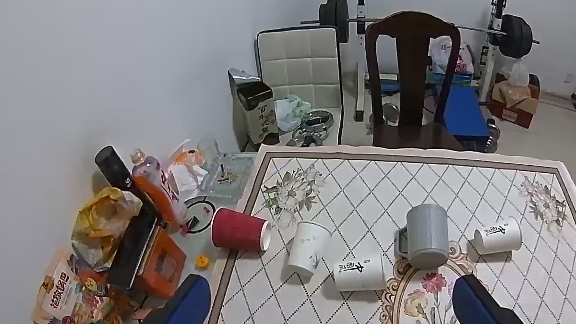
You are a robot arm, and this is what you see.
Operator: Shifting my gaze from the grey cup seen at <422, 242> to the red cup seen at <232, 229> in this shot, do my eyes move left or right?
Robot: left
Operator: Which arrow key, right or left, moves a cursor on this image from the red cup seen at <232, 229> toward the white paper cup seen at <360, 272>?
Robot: right
